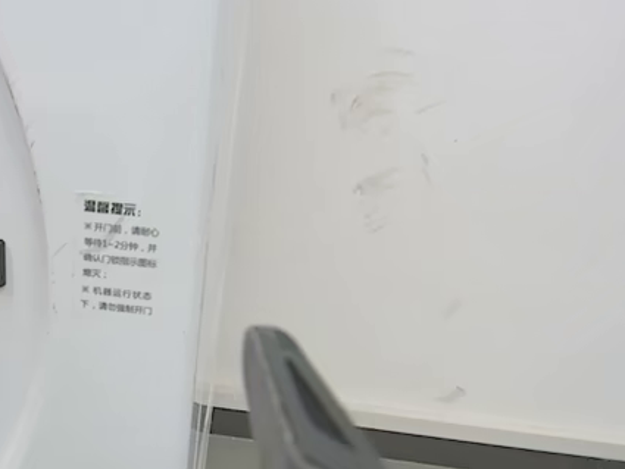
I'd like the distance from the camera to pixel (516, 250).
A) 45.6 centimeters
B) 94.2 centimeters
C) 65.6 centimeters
B)

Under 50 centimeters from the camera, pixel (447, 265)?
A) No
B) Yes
A)

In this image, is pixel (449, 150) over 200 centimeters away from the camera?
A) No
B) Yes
A)

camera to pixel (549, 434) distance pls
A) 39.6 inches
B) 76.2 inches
A)

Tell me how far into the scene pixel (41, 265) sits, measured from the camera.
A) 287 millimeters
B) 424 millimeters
A)

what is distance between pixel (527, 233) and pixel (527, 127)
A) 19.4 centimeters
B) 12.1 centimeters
B)

